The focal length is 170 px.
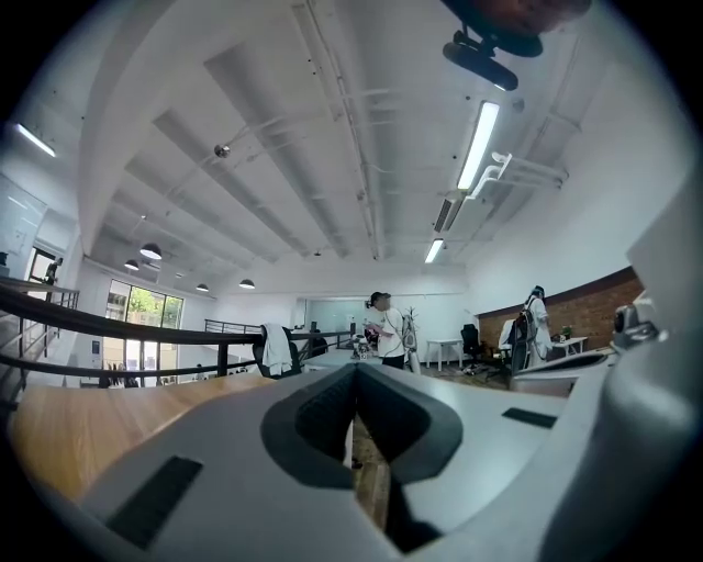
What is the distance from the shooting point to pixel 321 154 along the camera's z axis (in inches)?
85.26

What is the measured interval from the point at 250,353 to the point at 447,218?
19.310ft

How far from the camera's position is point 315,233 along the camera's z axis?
443.2 cm

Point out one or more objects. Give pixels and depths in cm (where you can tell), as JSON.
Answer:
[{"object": "person", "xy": [388, 329], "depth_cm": 184.2}, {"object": "ceiling lights", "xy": [479, 143]}, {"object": "black railing", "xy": [132, 329]}]

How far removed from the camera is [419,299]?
456.2 centimetres

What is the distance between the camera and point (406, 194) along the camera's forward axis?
8.820ft

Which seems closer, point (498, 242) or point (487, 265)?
point (498, 242)

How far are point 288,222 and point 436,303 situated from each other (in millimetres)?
4627

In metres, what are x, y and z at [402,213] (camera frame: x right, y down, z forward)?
(1.051, -1.432, 3.191)

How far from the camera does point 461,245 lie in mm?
3725

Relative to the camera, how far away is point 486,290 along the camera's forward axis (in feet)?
11.510

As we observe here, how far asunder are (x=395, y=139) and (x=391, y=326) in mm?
2391

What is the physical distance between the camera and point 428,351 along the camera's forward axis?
4002 millimetres

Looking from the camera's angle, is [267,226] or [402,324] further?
[267,226]

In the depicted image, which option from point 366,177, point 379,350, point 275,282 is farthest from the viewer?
point 275,282

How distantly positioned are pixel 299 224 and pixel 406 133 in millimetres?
3233

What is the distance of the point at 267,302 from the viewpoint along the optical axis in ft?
16.975

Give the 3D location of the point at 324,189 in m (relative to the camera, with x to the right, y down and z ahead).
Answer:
(-0.514, -1.793, 2.907)
